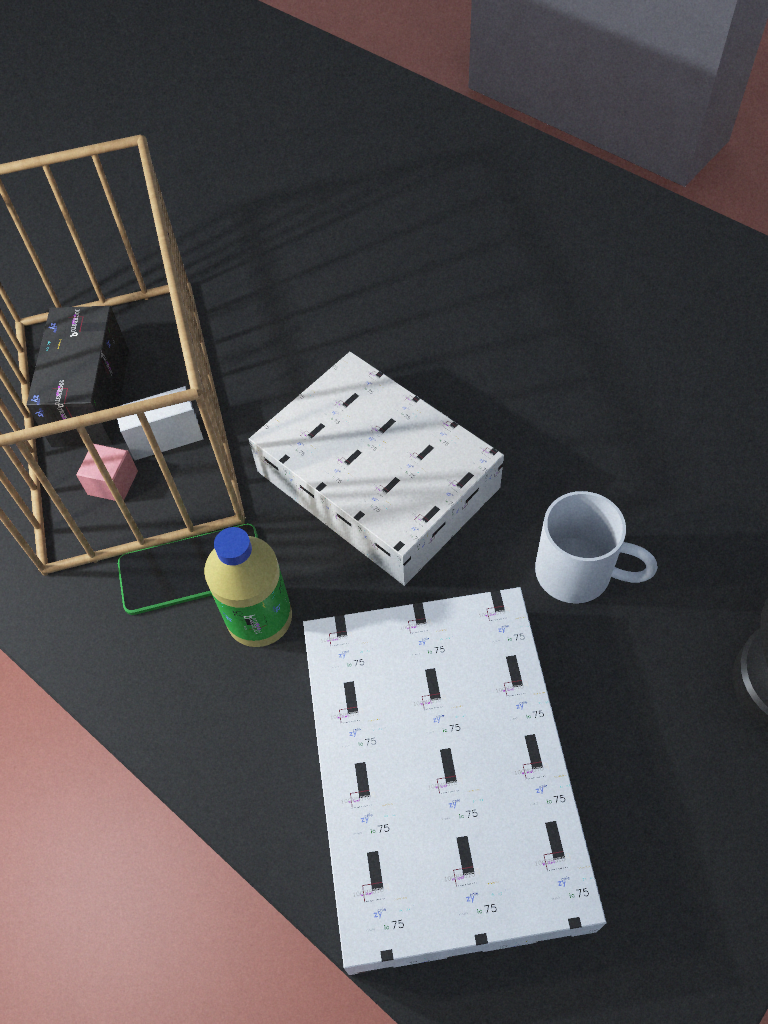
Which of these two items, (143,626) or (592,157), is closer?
(143,626)

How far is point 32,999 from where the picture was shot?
1331mm

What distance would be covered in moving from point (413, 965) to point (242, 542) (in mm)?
367

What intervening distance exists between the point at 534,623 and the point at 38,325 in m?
0.690

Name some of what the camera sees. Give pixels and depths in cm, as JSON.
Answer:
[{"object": "phone", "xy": [167, 572], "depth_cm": 93.4}, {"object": "bottle", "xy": [248, 588], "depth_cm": 80.6}]

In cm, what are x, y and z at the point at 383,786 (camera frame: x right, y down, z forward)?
(0.0, 22.5, 76.9)

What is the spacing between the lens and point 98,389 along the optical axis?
987 millimetres

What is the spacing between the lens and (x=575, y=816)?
0.750 metres

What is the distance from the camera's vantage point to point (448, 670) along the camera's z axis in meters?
0.819

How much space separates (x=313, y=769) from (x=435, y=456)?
32.0 cm

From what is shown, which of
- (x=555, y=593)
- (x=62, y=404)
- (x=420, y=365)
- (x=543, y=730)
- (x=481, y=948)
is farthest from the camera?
(x=420, y=365)

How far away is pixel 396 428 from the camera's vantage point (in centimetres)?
94.8

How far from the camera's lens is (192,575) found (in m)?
0.931

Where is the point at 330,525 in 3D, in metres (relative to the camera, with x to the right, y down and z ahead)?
(-0.054, 0.014, 0.954)

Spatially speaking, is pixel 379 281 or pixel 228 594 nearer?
pixel 228 594

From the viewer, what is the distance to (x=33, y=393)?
97.3 cm

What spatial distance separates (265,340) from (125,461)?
9.17 inches

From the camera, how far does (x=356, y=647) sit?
0.834 meters
